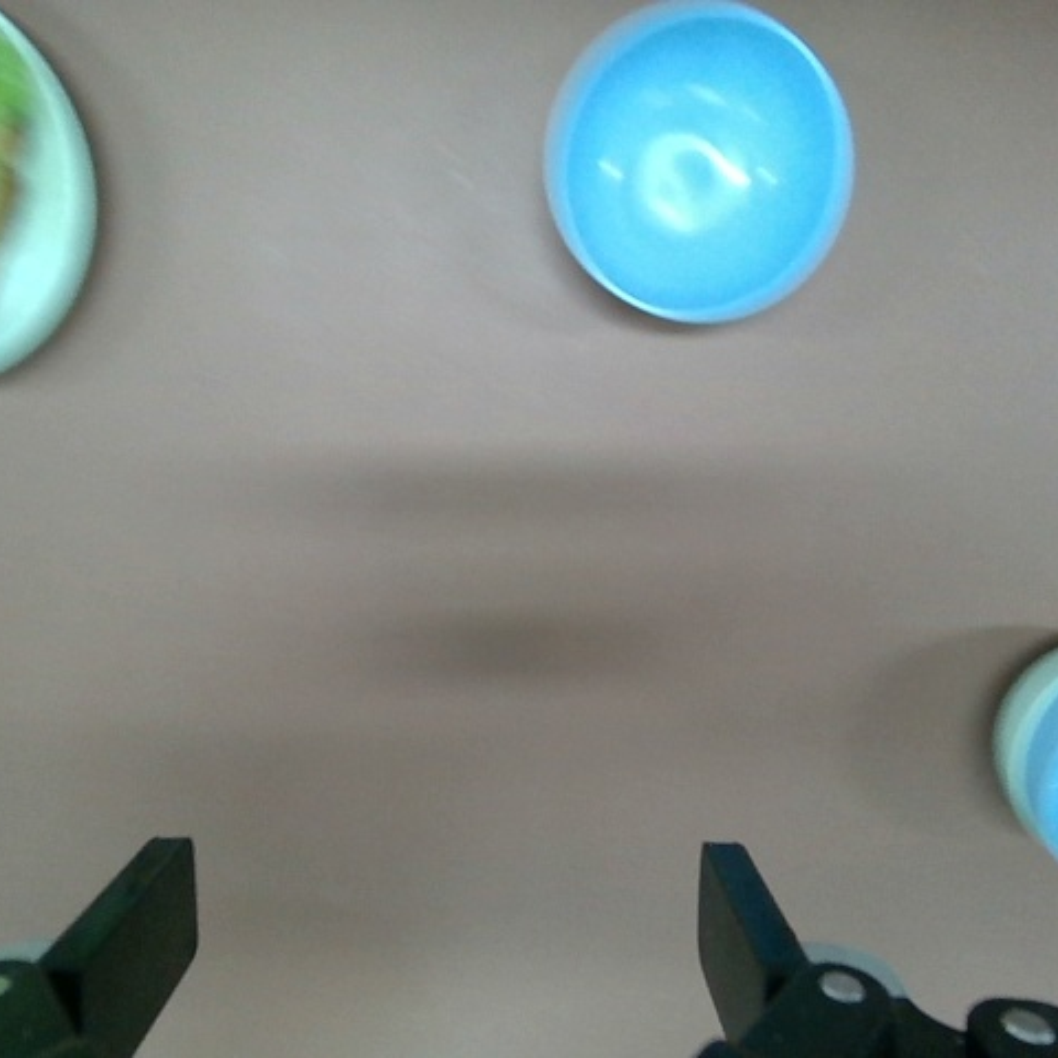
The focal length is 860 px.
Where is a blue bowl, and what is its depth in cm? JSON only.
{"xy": [702, 155], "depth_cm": 42.0}
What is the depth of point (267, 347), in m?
0.45
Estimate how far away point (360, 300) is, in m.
0.45
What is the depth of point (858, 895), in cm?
52.6
